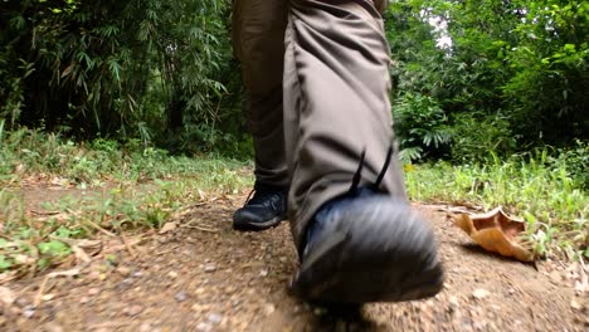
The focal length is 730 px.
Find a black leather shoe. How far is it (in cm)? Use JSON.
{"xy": [368, 253], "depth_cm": 60.6}
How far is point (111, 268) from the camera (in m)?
0.90
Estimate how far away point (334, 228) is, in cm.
62.7
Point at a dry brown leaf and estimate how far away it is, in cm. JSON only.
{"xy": [496, 233], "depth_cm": 99.7}
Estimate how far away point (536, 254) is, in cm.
101.6
